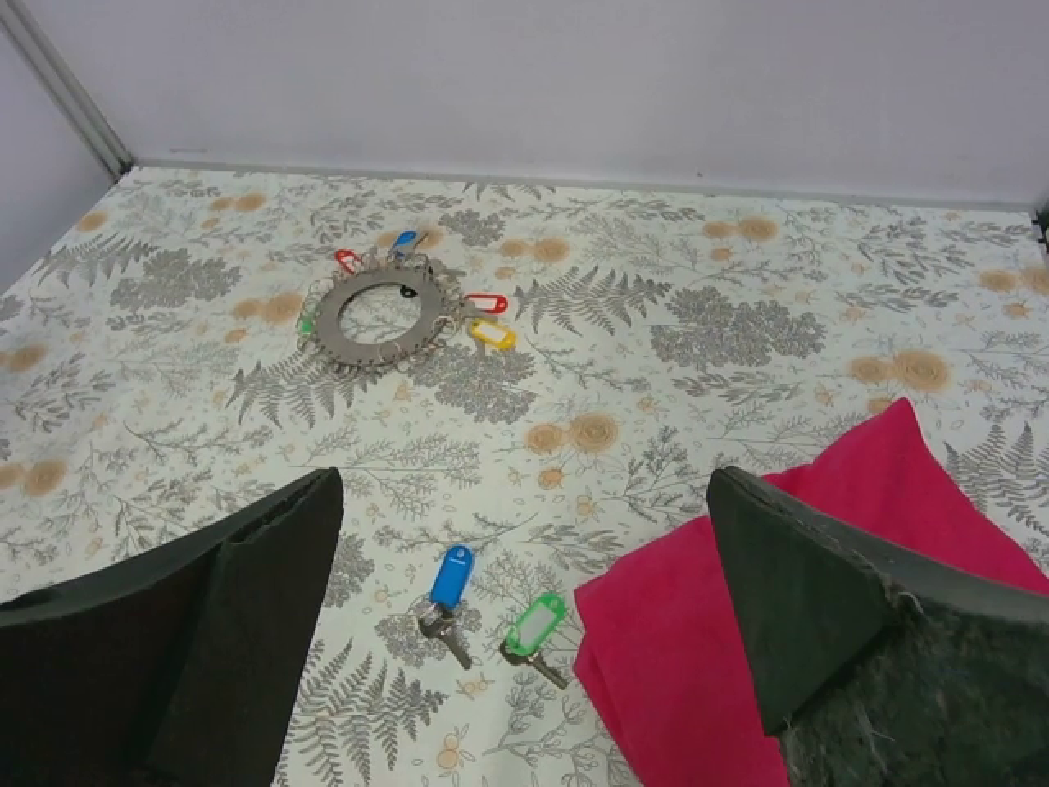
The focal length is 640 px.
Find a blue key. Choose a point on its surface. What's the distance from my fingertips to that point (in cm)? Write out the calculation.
Where the fingertips would meet: at (527, 481), depth ≈ 14.9 cm
Blue key: at (456, 564), depth ≈ 46.9 cm
Ahead = object depth − fingertip depth = 46.9 − 14.9 = 32.0 cm
Right of the fingertips ≈ -5.3 cm
Down from the fingertips ≈ 10.1 cm
Distance = √(ahead² + right² + down²) = √(32.0² + (-5.3)² + 10.1²) = 34.0 cm
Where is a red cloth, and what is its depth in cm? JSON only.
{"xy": [661, 663], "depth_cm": 39.5}
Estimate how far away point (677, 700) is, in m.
0.380
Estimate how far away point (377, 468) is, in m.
0.539
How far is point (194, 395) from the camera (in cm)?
61.4
